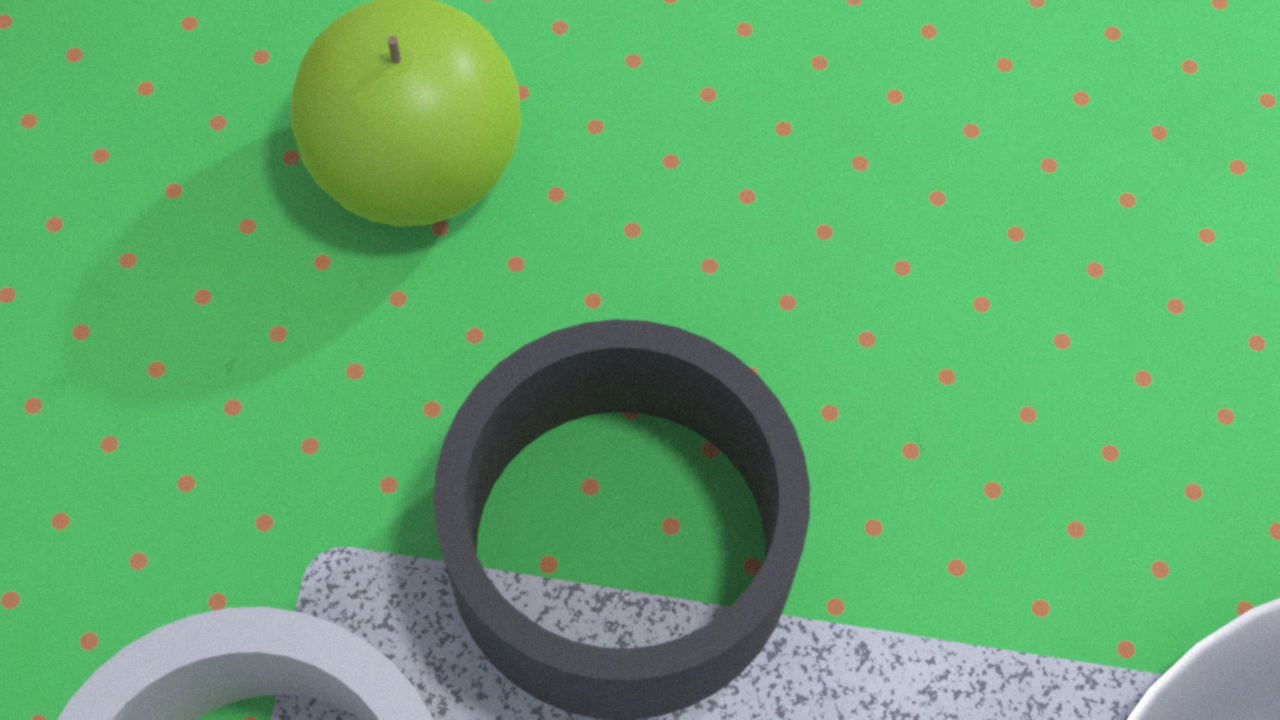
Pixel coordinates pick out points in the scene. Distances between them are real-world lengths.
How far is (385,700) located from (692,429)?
12.1 centimetres

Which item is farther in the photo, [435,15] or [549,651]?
[435,15]

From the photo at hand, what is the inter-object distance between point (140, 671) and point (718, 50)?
243 mm

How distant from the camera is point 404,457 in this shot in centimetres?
55.1

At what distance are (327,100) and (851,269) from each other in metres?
0.15

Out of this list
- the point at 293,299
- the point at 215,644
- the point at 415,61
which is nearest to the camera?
the point at 215,644

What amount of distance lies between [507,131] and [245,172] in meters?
0.08

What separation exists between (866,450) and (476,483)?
108 millimetres

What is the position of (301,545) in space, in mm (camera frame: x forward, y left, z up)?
(542, 89, -49)

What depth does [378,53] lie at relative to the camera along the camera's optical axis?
0.53 meters

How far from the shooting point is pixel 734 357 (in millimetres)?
511

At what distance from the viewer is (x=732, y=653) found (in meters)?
0.49

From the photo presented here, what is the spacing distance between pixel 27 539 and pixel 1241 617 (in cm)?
31.3

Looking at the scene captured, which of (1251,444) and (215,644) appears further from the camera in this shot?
(1251,444)

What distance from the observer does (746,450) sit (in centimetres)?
53.1

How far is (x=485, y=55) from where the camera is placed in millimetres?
541

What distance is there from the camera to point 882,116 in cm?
59.0

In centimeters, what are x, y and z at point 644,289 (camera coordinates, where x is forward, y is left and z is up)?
(57.0, -0.1, 1.9)

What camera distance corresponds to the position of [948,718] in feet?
1.73

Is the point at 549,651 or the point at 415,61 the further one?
the point at 415,61

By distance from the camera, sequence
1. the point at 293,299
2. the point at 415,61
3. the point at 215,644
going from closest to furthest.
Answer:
the point at 215,644, the point at 415,61, the point at 293,299

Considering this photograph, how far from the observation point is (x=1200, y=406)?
22.02 inches

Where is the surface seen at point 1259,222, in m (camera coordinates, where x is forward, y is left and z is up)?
(0.579, -0.174, 0.039)
